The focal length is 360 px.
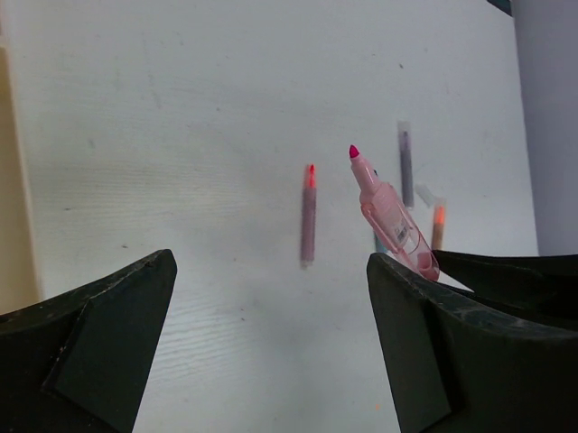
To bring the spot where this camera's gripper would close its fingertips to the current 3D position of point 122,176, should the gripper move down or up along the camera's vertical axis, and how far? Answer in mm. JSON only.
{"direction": "up", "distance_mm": 50}

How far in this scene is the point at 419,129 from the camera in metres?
0.498

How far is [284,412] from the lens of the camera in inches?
13.48

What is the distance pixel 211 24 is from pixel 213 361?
30.4 cm

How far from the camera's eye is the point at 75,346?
0.082 metres

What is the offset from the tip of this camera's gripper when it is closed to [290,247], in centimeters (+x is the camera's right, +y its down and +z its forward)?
(1.4, 1.1, 21.0)

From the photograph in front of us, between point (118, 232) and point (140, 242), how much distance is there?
18 mm

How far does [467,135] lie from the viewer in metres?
0.570

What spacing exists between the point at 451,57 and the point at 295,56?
322 mm

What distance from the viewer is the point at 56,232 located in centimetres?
24.7

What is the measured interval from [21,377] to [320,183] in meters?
0.342

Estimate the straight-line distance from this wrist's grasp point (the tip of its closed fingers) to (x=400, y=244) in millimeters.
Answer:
112

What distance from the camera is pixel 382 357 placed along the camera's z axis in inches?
16.72

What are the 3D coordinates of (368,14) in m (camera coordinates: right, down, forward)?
(0.112, -0.264, 0.452)

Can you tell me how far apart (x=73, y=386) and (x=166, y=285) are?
6.4 cm

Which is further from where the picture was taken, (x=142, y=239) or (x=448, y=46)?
(x=448, y=46)

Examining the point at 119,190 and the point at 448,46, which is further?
the point at 448,46

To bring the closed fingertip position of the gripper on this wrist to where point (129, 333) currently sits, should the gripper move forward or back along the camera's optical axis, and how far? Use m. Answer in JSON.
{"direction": "back", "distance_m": 0.040}

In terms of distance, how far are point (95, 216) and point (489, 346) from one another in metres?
0.267

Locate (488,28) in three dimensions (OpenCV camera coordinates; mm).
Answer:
(376, -350, 639)

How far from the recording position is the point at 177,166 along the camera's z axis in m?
0.299

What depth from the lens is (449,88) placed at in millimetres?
548

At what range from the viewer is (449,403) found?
77 mm

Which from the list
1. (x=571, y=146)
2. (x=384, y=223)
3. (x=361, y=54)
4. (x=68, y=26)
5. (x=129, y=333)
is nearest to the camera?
(x=129, y=333)

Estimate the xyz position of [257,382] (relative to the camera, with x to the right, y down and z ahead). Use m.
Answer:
(-0.023, 0.152, 0.329)

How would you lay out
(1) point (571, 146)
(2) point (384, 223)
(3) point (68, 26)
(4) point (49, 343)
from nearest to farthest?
(4) point (49, 343), (2) point (384, 223), (3) point (68, 26), (1) point (571, 146)
